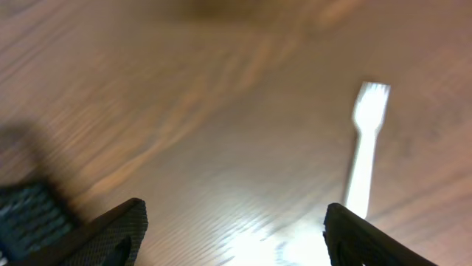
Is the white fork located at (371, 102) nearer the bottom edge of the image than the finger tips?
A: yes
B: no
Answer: B
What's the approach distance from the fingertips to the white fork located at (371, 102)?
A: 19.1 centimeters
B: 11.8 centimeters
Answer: A
